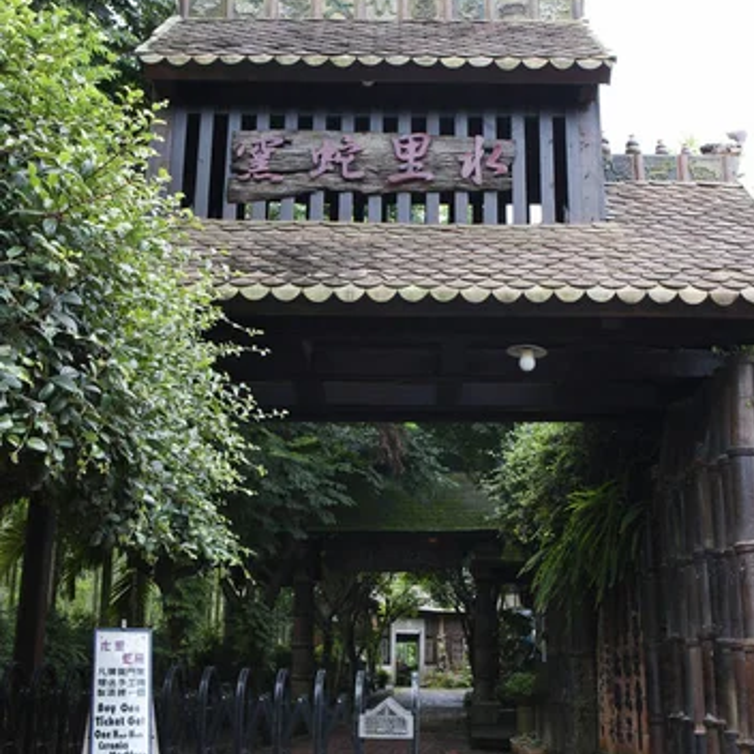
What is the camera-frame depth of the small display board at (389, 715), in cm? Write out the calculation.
Edge pixels: (358, 718), (414, 718)
Actual span parallel to the image plane ≈ 35.3 cm
Apparent span = 414 - 358 = 56 px
Focal length ≈ 1000 px
Distance = focal length × actual span / apparent span = 1000 × 35.3 / 56 = 630.4 cm
